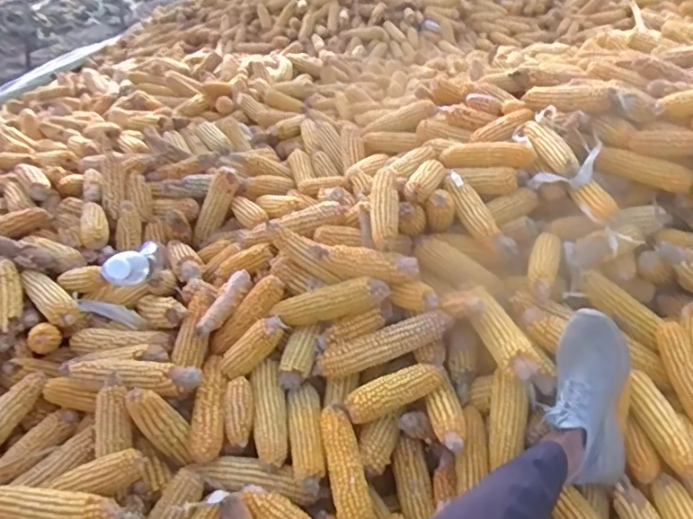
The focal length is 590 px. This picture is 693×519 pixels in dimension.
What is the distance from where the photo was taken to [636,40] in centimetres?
135.5

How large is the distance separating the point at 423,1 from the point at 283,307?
2018 millimetres

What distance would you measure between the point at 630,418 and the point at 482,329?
0.789 feet

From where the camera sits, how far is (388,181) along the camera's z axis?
95.3 cm

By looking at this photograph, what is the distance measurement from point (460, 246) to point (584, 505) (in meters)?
0.418

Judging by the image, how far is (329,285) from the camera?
0.906 meters

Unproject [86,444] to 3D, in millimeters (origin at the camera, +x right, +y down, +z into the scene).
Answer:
(-346, 248, 814)

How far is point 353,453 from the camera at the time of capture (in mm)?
784

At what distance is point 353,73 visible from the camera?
1.890 metres

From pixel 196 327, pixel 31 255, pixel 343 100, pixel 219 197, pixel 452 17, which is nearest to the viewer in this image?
pixel 196 327

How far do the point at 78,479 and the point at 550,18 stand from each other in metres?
2.399

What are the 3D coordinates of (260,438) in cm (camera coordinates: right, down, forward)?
(-11.7, 24.4, 81.6)

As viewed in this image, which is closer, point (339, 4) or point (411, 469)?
point (411, 469)

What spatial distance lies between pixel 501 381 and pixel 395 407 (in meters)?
0.149

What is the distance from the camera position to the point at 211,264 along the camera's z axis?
1.015m

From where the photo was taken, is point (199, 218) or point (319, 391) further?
point (199, 218)

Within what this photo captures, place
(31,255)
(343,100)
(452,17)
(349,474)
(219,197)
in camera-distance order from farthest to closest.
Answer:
(452,17), (343,100), (219,197), (31,255), (349,474)

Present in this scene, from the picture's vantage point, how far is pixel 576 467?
0.732m

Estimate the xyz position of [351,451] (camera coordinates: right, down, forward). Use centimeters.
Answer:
(0.8, 25.4, 78.6)

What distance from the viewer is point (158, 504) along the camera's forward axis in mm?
754

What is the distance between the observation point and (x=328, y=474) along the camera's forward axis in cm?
77.4

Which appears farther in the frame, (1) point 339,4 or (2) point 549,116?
(1) point 339,4

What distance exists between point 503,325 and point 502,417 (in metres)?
0.123
